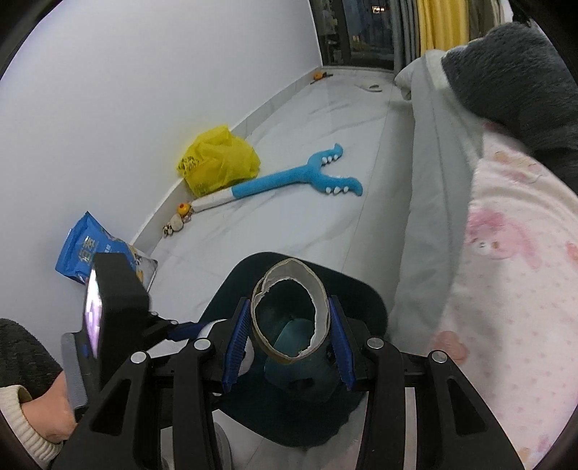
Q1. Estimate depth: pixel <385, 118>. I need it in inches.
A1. It's 38.0 in away.

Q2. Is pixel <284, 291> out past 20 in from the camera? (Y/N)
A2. N

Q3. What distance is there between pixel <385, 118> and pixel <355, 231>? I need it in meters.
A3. Around 0.787 m, point to point.

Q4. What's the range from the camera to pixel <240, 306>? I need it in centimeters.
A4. Approximately 10.5 cm.

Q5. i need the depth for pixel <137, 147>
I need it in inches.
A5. Close to 23.9 in.

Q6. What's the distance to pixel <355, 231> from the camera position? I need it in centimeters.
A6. I'd estimate 63.0 cm.

